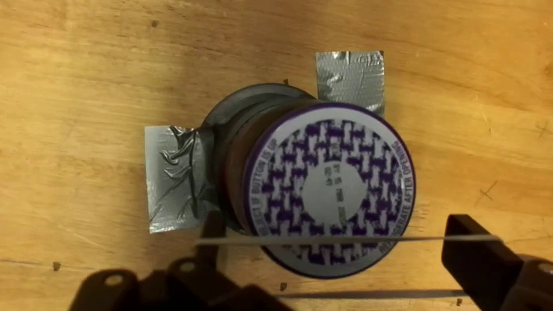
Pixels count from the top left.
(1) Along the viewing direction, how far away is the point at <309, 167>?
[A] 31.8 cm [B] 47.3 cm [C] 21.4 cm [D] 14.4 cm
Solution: D
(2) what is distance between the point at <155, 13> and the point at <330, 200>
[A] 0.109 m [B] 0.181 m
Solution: B
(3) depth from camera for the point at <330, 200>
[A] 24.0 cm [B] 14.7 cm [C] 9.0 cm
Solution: B
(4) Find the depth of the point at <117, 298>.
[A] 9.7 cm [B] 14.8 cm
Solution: A
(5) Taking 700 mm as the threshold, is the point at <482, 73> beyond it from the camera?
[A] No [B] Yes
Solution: A
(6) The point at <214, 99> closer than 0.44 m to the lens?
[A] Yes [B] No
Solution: A
